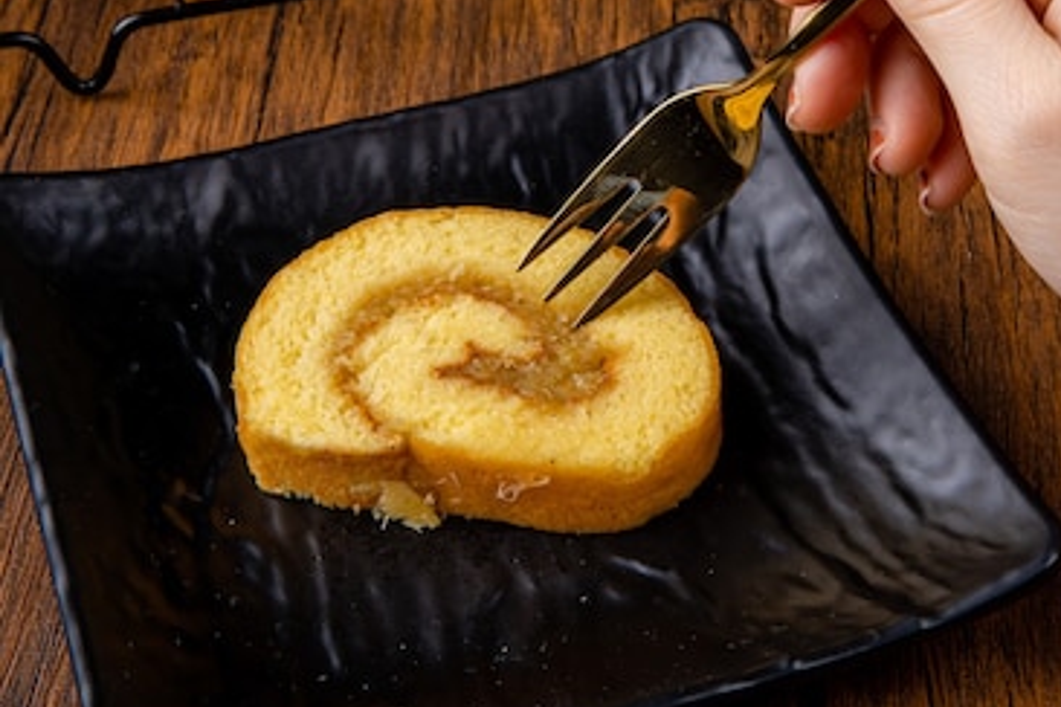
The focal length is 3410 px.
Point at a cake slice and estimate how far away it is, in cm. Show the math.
Pixel: (473, 381)
Edge pixels: (236, 352), (717, 415)
Size in pixels = sqrt((717 - 236)^2 + (415 - 352)^2) = 485 px
Physical size: about 8.3 cm
Depth = focal length * physical size / size in pixels = 3410 * 8.3 / 485 = 58.4 cm
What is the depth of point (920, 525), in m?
0.56
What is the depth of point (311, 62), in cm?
70.0
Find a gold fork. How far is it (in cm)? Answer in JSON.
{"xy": [731, 114], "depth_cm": 58.5}
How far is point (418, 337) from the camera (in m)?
0.59
